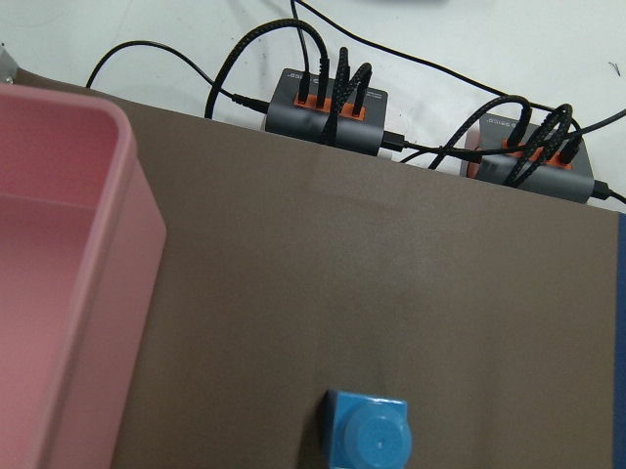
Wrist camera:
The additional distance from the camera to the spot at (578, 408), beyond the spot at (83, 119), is 7.7 cm.
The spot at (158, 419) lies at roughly 22.1 cm from the camera.
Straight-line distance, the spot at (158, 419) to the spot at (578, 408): 21.8 cm.
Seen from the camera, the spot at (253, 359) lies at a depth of 23.3 cm.
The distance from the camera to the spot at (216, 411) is 22.4 cm.
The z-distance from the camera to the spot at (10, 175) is 22.1 cm.
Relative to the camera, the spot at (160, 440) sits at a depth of 21.8 cm.
